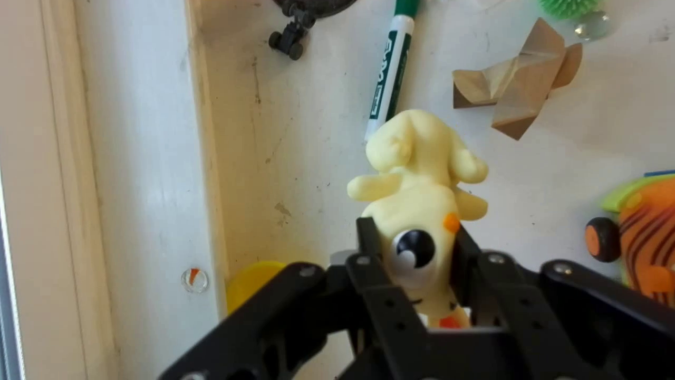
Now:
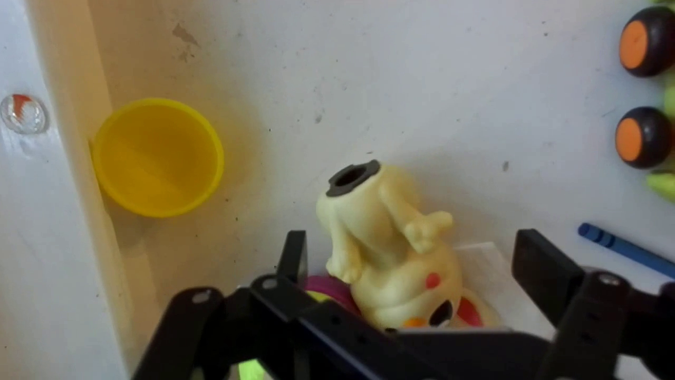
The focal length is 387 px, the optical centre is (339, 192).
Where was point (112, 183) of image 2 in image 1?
hidden
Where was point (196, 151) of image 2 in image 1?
hidden
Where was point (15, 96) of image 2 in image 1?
[191, 269]
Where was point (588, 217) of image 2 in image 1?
hidden
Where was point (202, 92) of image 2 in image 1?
[291, 247]
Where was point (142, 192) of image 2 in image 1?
hidden
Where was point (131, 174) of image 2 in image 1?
hidden
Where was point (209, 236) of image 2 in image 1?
hidden
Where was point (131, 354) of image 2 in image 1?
out of view
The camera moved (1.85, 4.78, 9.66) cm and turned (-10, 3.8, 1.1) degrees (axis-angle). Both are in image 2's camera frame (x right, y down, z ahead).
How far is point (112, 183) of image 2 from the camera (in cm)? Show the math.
Match in image 1: hidden, so can't triangulate
Depth ≈ 19.1 cm
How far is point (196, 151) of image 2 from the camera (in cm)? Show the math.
Match in image 1: hidden, so can't triangulate
Depth ≈ 20.9 cm
